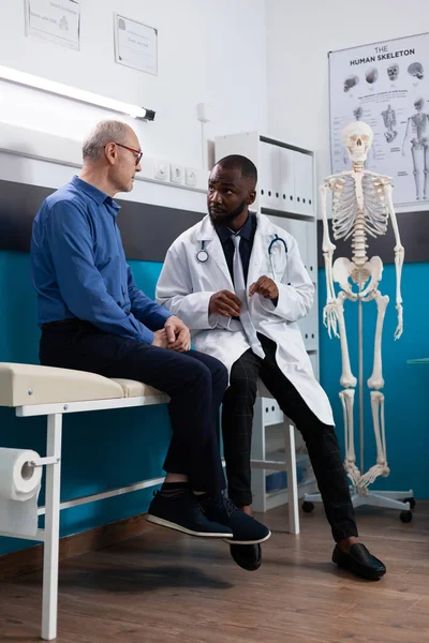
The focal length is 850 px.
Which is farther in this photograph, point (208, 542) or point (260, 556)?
point (208, 542)

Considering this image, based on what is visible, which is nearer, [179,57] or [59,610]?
[59,610]

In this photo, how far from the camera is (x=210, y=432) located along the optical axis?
8.00 ft

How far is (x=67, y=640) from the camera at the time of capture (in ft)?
6.68

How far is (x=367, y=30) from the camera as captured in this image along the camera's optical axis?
3.91 m

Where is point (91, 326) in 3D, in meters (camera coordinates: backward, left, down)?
(-2.47, 0.36, 0.01)

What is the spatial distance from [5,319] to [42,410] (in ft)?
2.08

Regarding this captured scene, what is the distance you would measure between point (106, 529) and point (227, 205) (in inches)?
48.7

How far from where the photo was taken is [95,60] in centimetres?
308

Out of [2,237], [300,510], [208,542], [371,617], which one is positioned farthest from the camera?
[300,510]

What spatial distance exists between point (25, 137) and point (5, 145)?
10cm

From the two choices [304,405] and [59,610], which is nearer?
[59,610]

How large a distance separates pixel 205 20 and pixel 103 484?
2.08 m

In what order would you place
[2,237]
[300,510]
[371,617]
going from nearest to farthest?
[371,617] → [2,237] → [300,510]

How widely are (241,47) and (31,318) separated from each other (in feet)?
6.35

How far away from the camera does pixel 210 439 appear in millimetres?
2436

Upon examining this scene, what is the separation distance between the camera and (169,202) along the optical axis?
3.38 meters

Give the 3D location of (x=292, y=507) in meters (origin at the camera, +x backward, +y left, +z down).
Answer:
(-3.19, -0.29, 0.70)

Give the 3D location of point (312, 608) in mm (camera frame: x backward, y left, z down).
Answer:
(-2254, -261, 764)

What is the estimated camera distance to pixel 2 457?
203 cm

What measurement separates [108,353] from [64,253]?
0.31 metres

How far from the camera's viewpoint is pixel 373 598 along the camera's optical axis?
7.65ft

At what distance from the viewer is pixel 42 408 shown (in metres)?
2.07
